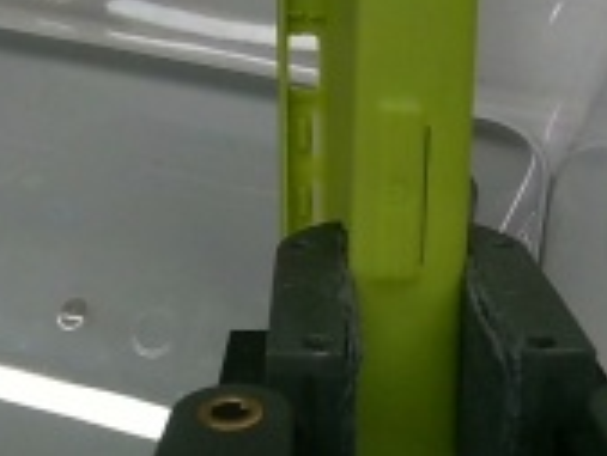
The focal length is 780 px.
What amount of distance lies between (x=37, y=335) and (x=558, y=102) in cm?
15.6

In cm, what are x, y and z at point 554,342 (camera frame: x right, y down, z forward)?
(2.4, 1.1, 7.3)

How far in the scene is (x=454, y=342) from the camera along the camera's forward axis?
8.5 centimetres

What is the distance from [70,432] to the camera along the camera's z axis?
0.621 feet

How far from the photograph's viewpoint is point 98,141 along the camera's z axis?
0.23m

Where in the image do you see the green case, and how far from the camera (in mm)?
(382, 80), 73 mm

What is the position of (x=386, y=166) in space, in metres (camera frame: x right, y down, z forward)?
(0.008, -0.006, 0.074)

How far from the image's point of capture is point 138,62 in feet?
0.78

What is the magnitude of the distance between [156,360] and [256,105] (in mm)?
79

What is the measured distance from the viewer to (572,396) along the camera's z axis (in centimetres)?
7.3

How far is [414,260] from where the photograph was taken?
0.254 ft

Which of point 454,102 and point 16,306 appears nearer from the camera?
point 454,102

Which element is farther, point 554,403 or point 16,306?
point 16,306

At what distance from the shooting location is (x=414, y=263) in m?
0.08

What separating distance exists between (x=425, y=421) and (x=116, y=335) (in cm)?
12.9

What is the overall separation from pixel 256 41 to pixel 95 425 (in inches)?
4.71

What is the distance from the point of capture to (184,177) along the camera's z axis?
0.716ft
